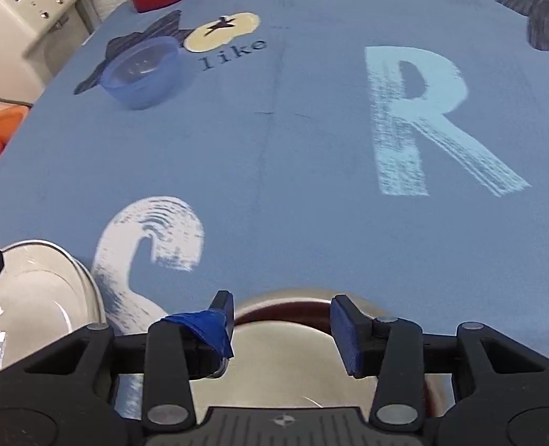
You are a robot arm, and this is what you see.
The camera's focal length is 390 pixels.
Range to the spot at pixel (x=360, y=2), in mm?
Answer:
455 mm
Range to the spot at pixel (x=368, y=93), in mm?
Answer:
345 mm
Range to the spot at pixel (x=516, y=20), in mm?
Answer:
369 mm
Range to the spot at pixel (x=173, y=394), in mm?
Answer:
64 mm
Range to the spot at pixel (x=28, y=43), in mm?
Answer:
568 mm
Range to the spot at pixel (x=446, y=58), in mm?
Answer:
352 mm
